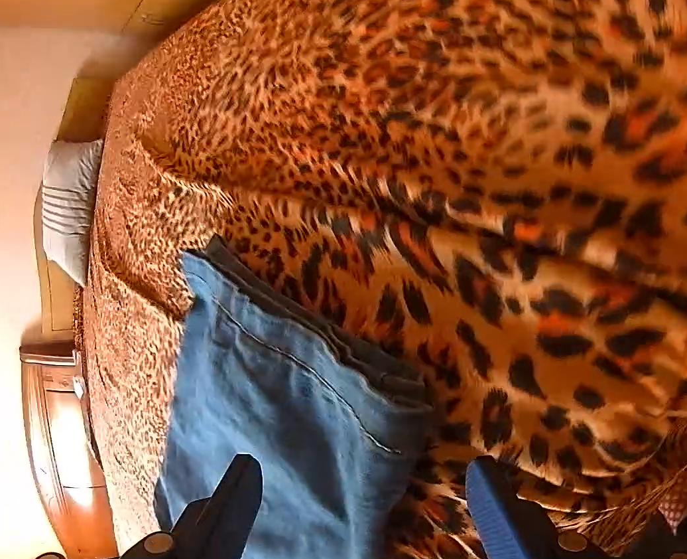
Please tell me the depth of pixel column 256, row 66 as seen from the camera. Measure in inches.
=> Close to 12 in.
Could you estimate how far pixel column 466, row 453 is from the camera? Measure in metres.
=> 0.14 m or so.
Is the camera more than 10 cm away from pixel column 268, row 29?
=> yes
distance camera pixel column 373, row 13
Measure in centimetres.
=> Estimated at 20 cm.
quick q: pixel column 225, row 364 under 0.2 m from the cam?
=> no
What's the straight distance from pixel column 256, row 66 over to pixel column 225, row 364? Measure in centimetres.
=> Somewhere around 25 cm.
